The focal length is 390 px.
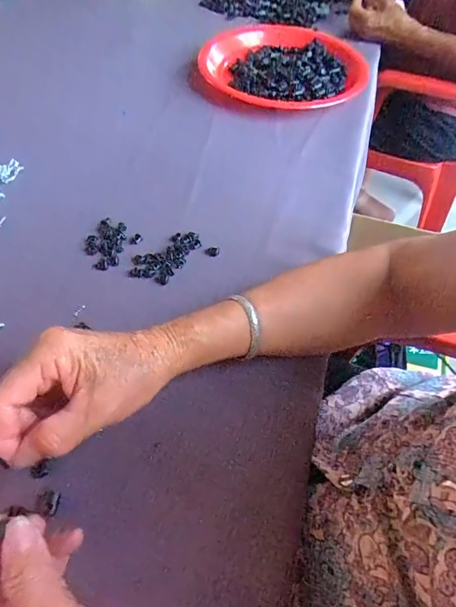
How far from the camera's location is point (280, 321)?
12.34 inches

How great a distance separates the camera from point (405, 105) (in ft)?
2.458

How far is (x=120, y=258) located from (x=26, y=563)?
0.903 feet

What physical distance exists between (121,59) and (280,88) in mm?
254

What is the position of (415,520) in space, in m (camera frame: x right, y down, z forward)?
(0.103, 0.120, 0.217)

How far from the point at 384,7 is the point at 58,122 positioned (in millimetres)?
563

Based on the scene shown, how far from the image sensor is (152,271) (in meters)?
0.399

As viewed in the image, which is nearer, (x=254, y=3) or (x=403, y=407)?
(x=403, y=407)

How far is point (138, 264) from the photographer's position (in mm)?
403

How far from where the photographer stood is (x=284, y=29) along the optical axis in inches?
27.66

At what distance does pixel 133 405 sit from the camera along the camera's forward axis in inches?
9.99

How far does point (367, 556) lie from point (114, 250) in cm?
34.2

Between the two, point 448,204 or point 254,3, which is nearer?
point 254,3

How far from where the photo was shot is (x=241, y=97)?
1.820ft

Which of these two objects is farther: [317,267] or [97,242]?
[97,242]

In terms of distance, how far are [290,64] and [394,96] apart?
236 millimetres

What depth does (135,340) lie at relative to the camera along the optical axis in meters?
0.267

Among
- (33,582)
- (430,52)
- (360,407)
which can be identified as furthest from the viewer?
(430,52)

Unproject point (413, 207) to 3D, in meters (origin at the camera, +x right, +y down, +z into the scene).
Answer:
(0.577, -0.300, 1.227)

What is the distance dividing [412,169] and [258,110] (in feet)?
1.679

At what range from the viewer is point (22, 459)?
232 mm

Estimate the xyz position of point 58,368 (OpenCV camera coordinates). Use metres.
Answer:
(-0.101, 0.039, 0.236)

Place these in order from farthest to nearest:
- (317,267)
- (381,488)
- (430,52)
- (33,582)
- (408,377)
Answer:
1. (430,52)
2. (408,377)
3. (317,267)
4. (381,488)
5. (33,582)
